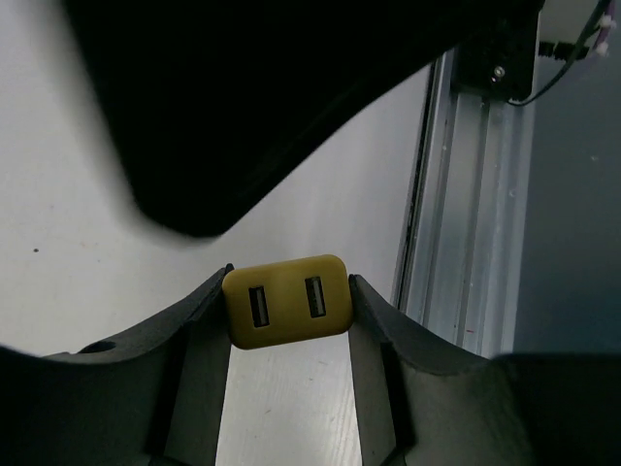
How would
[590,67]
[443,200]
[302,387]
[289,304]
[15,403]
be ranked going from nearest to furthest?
[15,403]
[289,304]
[302,387]
[443,200]
[590,67]

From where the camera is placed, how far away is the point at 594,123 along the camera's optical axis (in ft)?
1.122

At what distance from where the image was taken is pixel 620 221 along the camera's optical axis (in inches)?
12.78

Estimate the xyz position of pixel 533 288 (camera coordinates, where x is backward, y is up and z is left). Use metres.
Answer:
(-0.310, -0.044, -0.184)

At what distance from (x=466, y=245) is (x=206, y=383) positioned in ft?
0.877

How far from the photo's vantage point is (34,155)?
31.1cm

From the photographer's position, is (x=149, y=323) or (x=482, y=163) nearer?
(x=149, y=323)

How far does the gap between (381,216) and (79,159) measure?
256mm

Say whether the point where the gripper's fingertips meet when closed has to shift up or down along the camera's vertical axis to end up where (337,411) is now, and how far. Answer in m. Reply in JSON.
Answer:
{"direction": "down", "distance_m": 0.115}

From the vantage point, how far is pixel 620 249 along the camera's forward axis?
32.0 centimetres

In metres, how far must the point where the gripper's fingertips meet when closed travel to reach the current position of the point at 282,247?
0.159

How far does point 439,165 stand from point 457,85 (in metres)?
0.077

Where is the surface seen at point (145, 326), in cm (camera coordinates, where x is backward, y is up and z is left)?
(-9.0, -2.2, 3.9)

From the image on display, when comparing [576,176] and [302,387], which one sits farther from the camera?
[576,176]

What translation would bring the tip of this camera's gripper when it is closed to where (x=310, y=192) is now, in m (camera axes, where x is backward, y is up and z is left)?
(-0.168, 0.053, -0.007)

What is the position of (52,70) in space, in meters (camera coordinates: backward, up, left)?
(-0.327, 0.144, 0.223)

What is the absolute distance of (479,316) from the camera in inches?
11.95

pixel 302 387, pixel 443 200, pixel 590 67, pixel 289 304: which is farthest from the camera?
pixel 590 67

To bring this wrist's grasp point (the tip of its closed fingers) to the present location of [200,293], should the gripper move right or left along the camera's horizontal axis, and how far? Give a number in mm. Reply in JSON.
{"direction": "left", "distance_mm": 28}

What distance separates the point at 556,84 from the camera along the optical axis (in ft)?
1.142

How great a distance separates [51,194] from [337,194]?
23.3 centimetres

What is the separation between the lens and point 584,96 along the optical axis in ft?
1.139

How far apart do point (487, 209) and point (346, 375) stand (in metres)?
0.181

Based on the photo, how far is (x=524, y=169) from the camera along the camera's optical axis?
0.330m

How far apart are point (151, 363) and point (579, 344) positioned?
13.64 inches

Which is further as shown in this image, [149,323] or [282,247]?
[282,247]

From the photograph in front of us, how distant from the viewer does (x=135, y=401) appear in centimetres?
6.1
